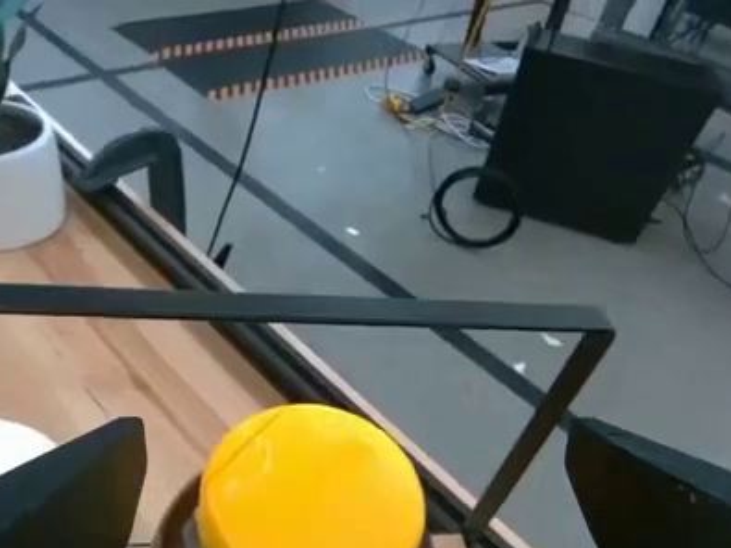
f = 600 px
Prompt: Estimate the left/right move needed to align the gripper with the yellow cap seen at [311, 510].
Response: 1.0 cm to the left.

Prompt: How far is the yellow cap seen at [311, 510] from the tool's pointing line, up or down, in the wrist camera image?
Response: 1.8 cm down.

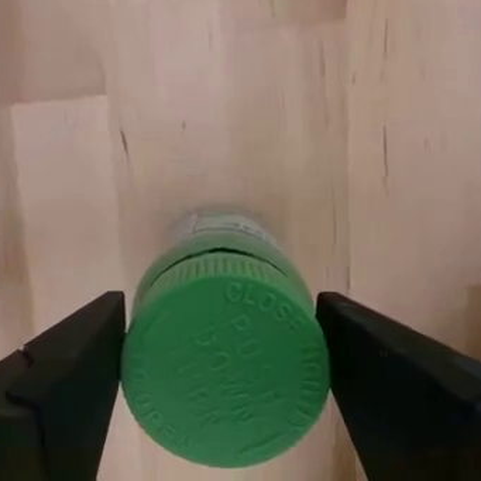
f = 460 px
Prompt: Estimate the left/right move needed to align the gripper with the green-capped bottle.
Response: 0.2 cm to the left.

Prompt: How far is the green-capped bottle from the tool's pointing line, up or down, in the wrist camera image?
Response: 0.3 cm down.

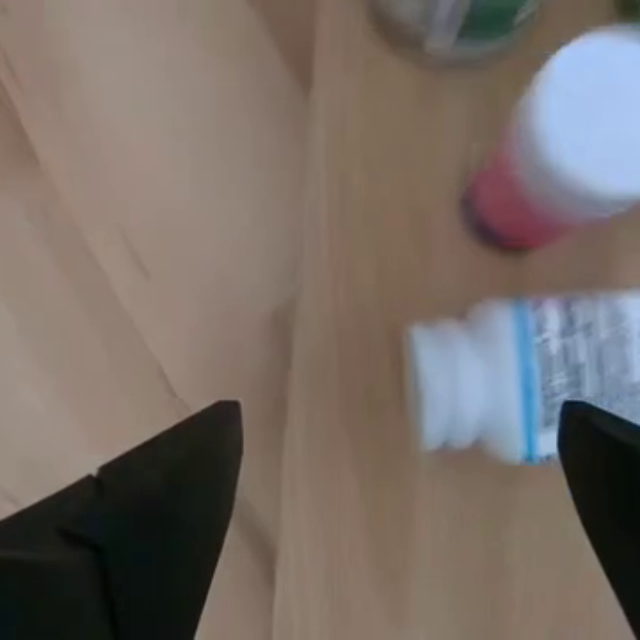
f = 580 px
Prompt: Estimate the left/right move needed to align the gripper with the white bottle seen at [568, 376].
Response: 4.9 cm to the right.

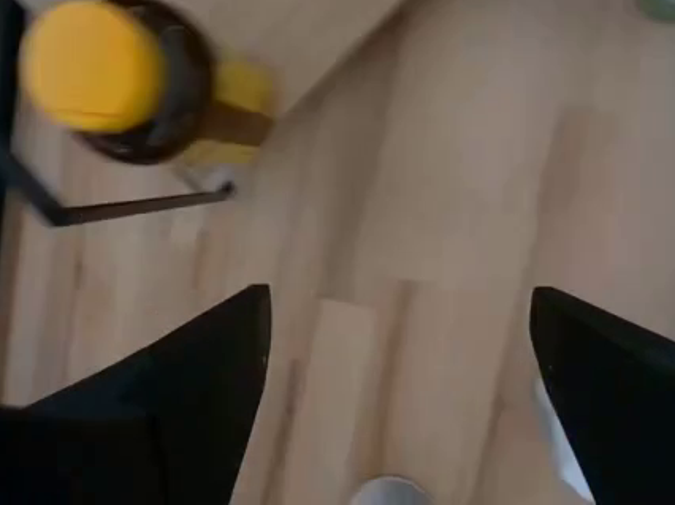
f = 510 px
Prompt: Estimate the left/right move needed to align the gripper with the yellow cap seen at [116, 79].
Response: 10.1 cm to the left.

